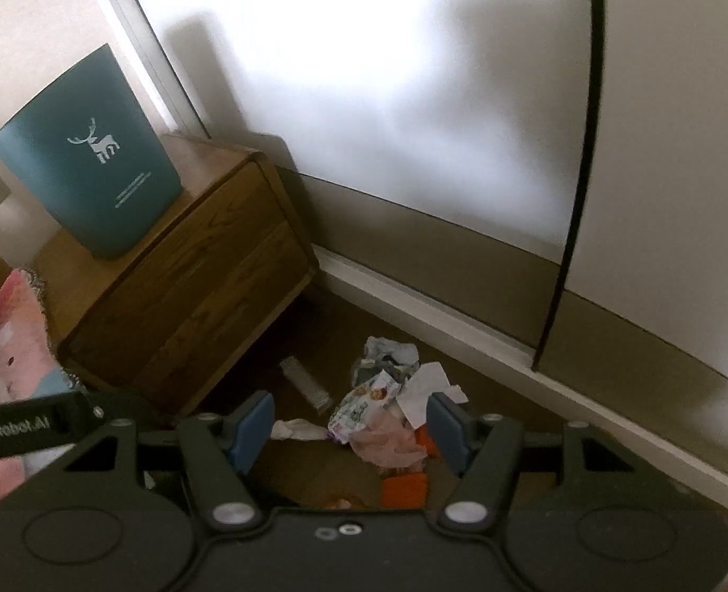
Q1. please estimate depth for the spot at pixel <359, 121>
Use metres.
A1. 0.527 metres

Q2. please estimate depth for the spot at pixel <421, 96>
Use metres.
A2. 0.420 metres

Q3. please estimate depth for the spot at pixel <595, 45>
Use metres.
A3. 0.224 metres

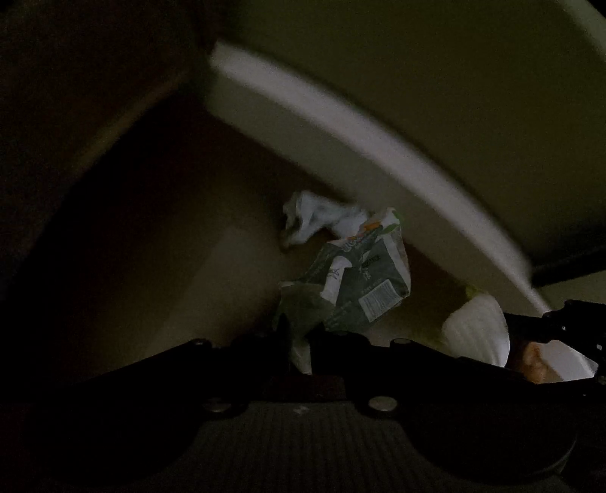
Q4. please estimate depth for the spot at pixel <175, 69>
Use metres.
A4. 0.175 metres

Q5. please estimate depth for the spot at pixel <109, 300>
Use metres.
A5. 0.273 metres

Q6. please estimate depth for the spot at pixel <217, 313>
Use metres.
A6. 0.303 metres

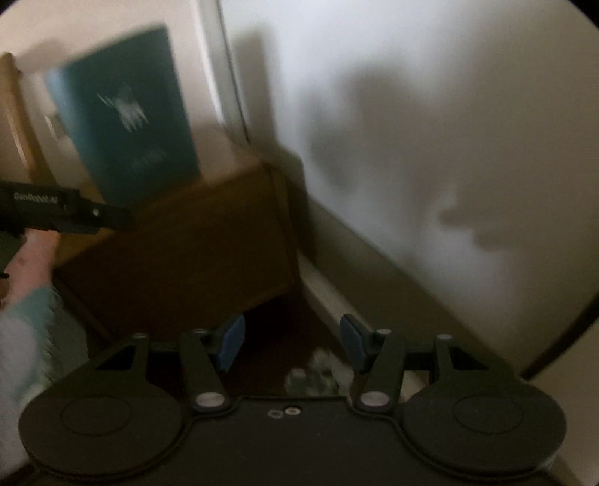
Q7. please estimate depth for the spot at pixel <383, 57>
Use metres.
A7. 0.241 metres

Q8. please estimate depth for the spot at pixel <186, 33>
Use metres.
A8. 0.520 metres

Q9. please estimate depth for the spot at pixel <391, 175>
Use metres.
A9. 0.346 metres

